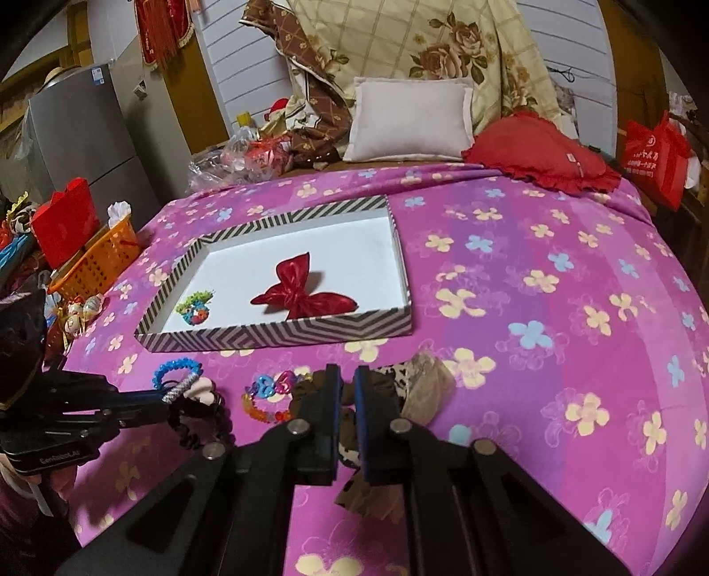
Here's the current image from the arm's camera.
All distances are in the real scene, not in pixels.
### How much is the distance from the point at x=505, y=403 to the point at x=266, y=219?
15.6in.

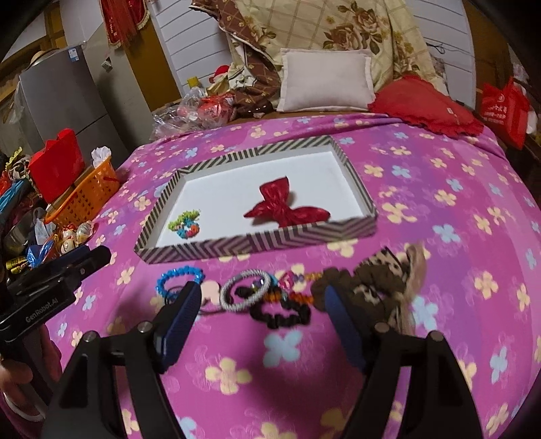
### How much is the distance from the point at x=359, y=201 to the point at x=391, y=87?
24.8in.

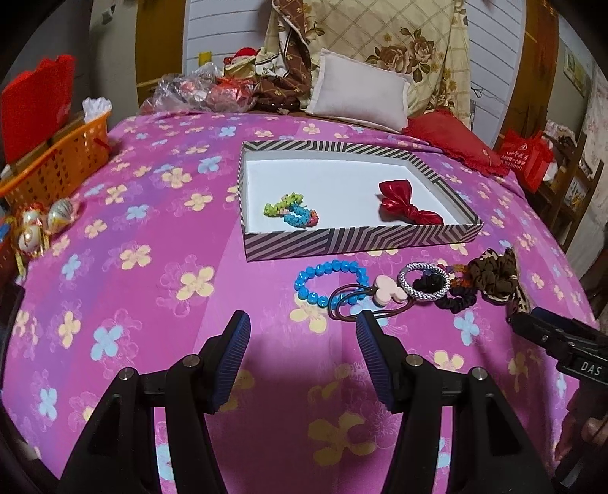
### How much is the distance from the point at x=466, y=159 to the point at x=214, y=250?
30.1in.

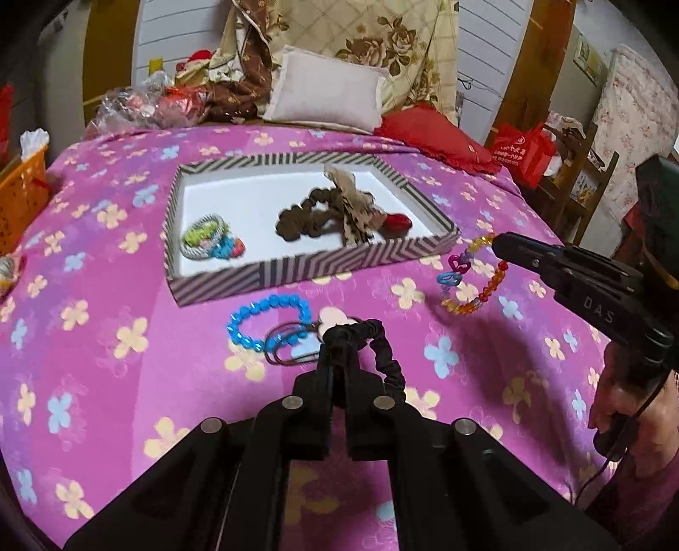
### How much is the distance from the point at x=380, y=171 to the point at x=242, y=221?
10.2in.

